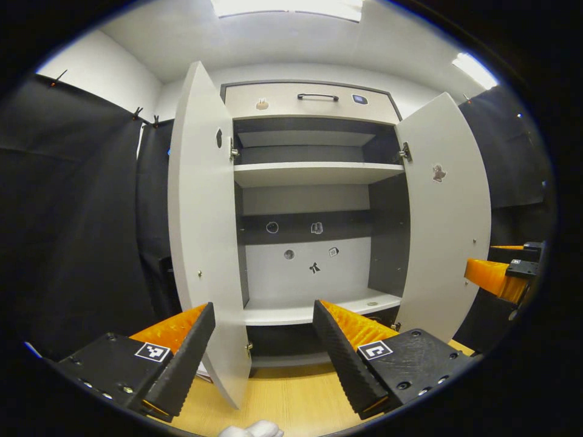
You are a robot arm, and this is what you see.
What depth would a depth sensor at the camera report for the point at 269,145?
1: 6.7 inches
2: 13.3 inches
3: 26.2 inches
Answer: 3
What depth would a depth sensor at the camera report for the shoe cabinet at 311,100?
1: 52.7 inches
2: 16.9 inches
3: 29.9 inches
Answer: 2
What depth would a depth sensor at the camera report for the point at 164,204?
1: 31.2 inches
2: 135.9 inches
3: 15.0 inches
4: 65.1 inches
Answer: 1
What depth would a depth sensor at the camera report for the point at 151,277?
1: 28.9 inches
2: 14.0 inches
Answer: 1
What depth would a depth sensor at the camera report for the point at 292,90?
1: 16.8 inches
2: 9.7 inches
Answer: 1
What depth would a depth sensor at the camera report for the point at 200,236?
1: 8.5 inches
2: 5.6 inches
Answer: 1
